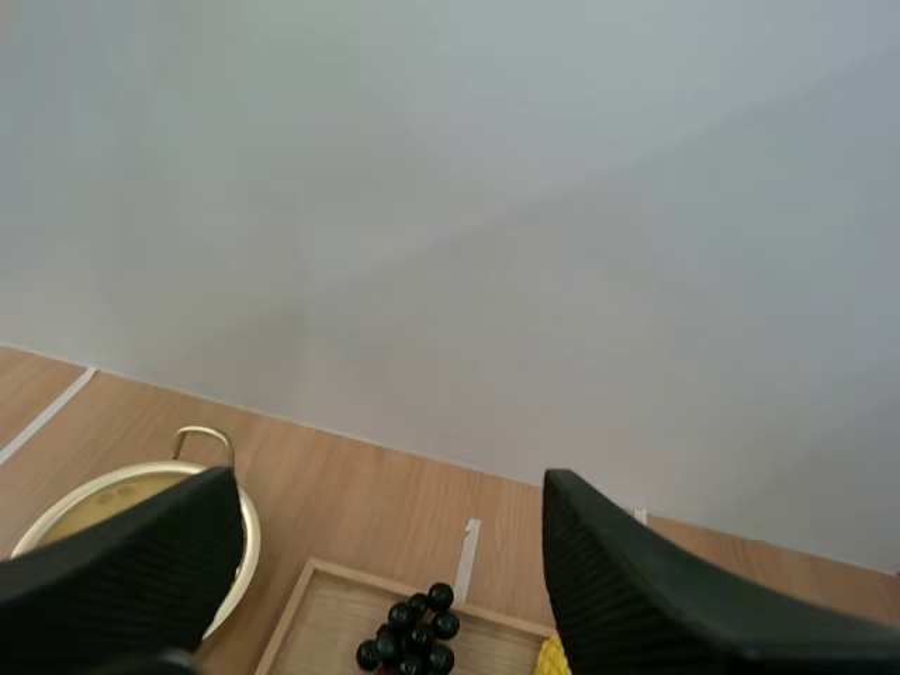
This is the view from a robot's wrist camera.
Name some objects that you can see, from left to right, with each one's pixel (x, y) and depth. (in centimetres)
gold pot: [110, 494]; 42.2 cm
wooden tray: [331, 609]; 43.6 cm
black grape bunch: [415, 632]; 39.4 cm

